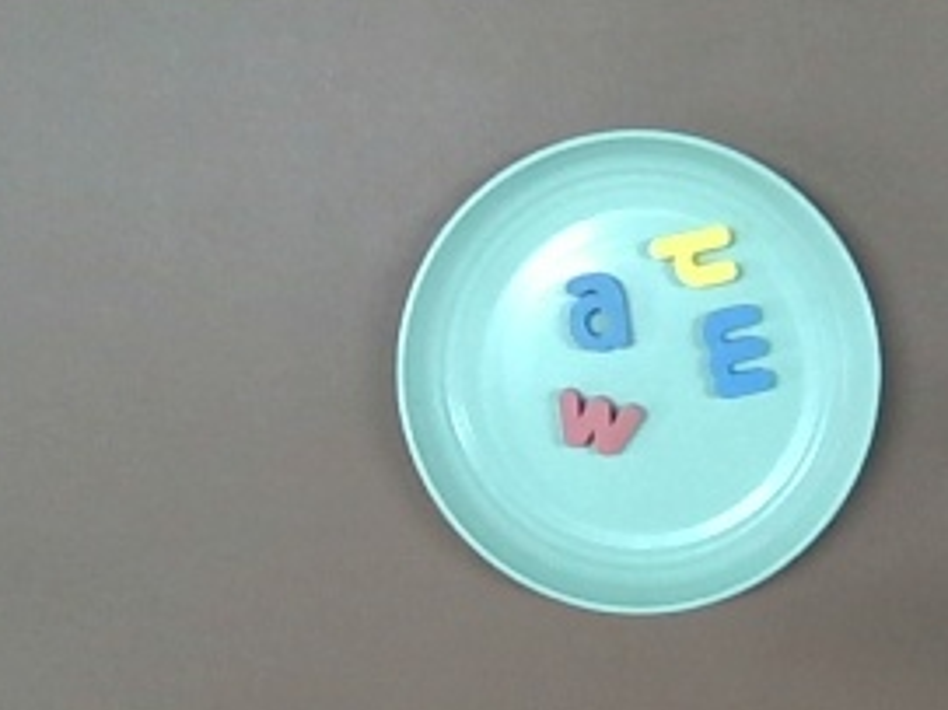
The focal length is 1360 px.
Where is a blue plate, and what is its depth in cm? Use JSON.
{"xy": [641, 337], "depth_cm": 57.6}
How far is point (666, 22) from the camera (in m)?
0.56
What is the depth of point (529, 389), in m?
0.58
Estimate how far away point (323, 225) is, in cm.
58.1
